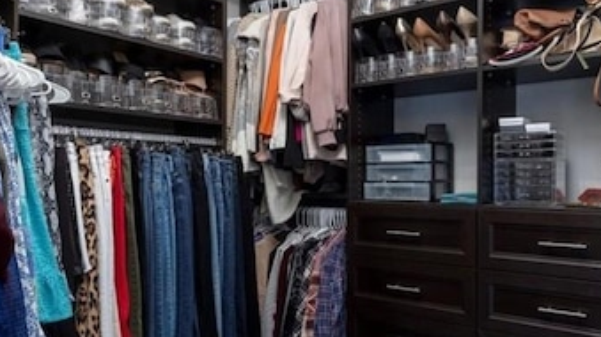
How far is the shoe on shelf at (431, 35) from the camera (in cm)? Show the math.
Endpoints: (413, 21), (445, 47)
True size ≈ 16.4 cm
Size in pixels = √((445 - 413)² + (47 - 21)²) = 41 px
Focal length ≈ 510 px
Depth = focal length · true size / size in pixels = 510 · 16.4 / 41 = 204.0 cm
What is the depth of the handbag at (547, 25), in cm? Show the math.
Endpoints: (513, 19), (573, 21)
True size ≈ 21.0 cm
Size in pixels = √((573 - 513)² + (21 - 19)²) = 60 px
Depth = focal length · true size / size in pixels = 510 · 21.0 / 60 = 178.5 cm
